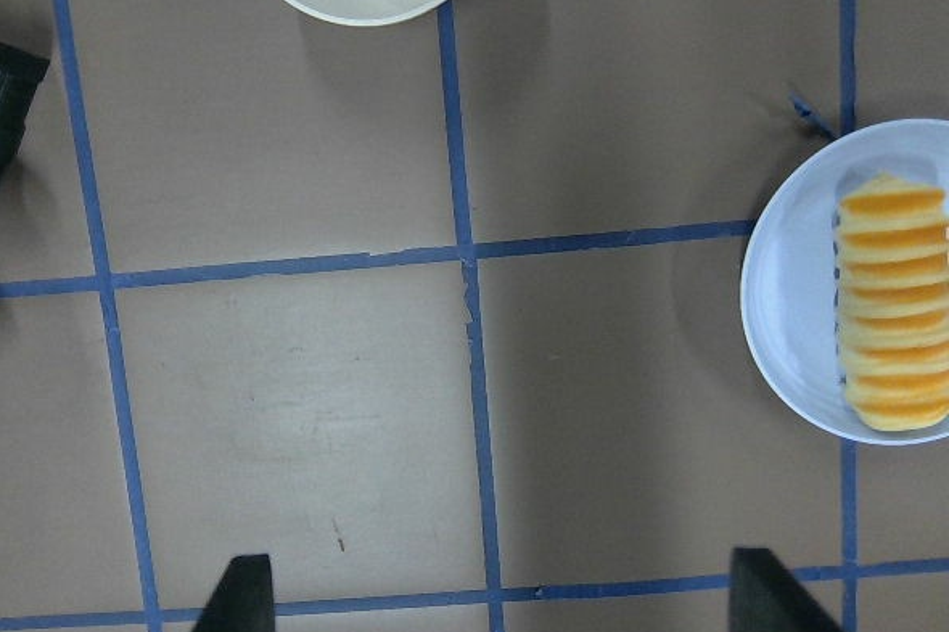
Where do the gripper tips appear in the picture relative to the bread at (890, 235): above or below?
below

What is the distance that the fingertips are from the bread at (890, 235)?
0.38m

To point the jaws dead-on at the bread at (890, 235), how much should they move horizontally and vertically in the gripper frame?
right: 0.25m / up: 0.06m

